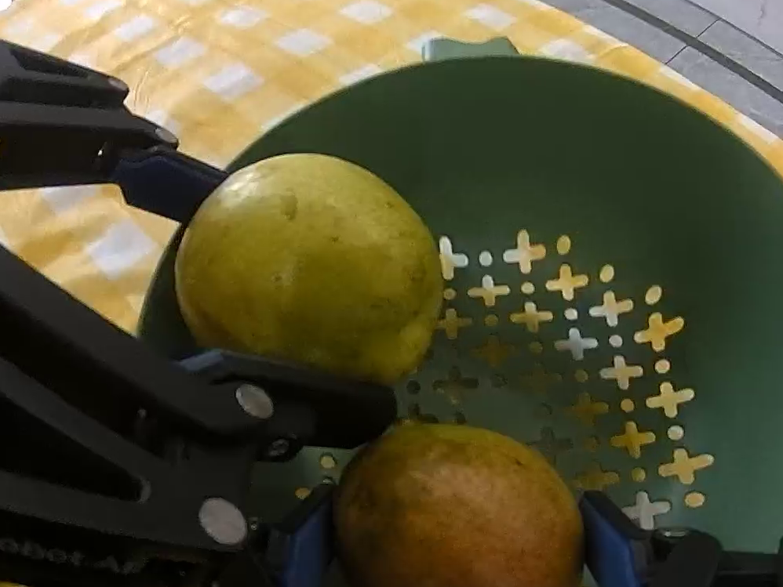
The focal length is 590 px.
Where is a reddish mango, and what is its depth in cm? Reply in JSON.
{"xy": [460, 531], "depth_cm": 10.6}
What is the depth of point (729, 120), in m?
0.337
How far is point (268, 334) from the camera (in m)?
0.119
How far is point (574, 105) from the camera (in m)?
0.186
